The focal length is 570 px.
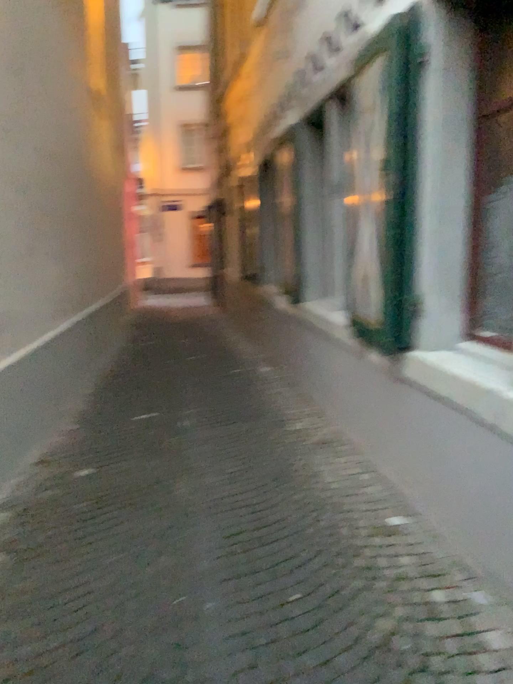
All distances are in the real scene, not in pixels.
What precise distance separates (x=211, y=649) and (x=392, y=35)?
8.29ft

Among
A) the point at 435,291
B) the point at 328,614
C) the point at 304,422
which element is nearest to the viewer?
the point at 328,614

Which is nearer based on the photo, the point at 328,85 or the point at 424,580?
the point at 424,580

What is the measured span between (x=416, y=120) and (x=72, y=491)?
102 inches

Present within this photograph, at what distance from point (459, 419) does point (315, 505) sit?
1.09 metres

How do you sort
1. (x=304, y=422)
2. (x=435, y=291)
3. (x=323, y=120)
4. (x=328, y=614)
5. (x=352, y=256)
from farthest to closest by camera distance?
(x=304, y=422), (x=323, y=120), (x=352, y=256), (x=435, y=291), (x=328, y=614)

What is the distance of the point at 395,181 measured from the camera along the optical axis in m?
2.55

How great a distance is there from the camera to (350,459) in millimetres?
3424

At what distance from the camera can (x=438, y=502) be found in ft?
7.64

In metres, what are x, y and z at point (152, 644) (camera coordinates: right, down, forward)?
(-0.35, 1.06, 1.94)

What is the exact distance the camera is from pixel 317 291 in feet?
13.5

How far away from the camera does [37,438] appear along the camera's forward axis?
13.2 feet

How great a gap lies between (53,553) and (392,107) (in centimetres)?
247

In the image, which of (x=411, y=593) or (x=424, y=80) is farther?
(x=424, y=80)

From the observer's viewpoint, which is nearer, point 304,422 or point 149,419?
point 304,422

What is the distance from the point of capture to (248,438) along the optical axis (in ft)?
13.4

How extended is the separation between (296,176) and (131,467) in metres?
2.68

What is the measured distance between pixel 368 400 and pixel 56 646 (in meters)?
1.85

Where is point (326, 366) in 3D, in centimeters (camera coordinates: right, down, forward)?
(48, 21, 384)

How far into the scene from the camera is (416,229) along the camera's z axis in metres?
2.57

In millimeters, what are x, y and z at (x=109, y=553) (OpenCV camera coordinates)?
(-648, 972, 2518)

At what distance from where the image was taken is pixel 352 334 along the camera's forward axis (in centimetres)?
289

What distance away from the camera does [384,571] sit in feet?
7.52
